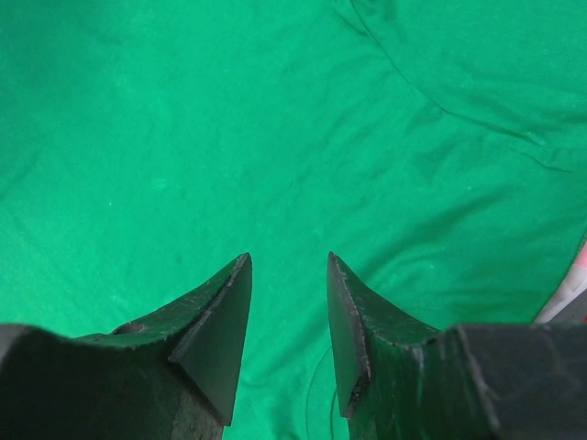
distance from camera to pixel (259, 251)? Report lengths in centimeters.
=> Pixel (259, 251) sits about 29.1 centimeters away.
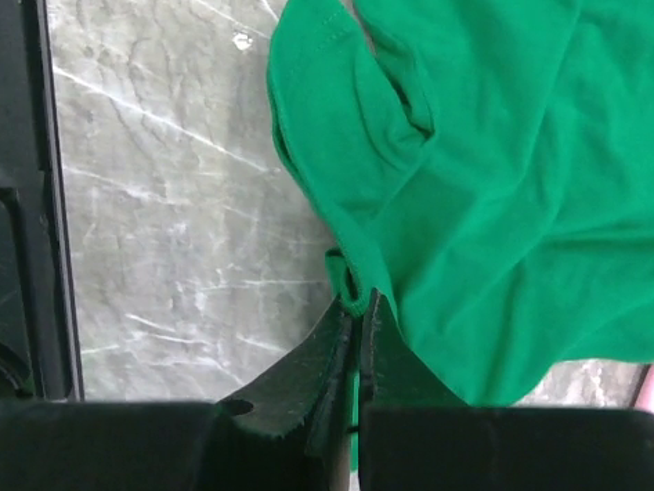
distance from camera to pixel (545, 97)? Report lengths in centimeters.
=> Pixel (545, 97) sits about 23.7 centimeters away.
